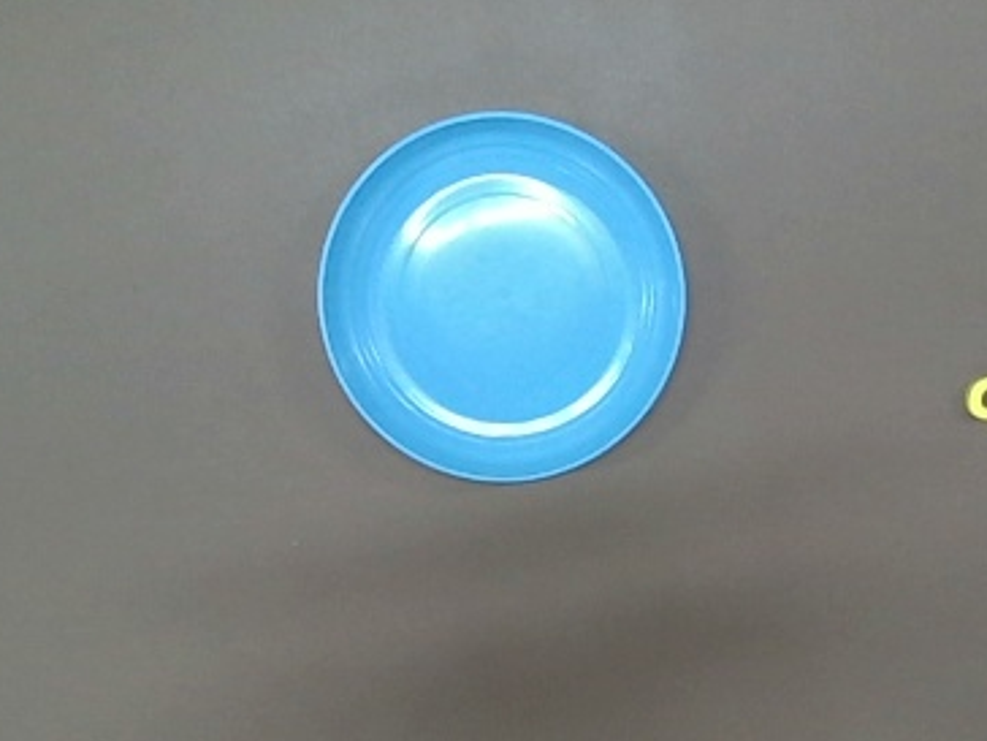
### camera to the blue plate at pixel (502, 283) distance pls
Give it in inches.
About 23.0 in.

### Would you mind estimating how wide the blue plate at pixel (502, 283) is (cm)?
About 19.6 cm.

